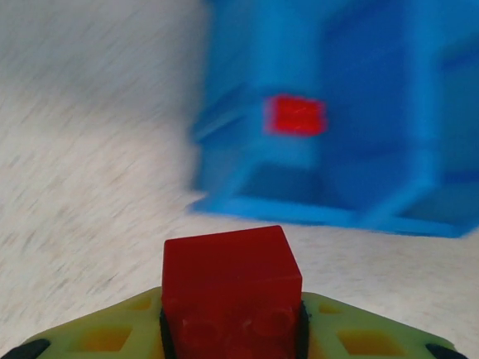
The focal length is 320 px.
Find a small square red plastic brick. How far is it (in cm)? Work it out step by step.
Location: (232, 284)
Edge pixels: (163, 307), (299, 307)
Apparent size = 299 - 163 = 136 px
Actual size ≈ 3.2 cm
Depth = focal length * actual size / apparent size = 320 * 3.2 / 136 = 7.5 cm
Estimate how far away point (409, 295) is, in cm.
38.9
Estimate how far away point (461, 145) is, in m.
0.35
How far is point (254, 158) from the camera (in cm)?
18.0
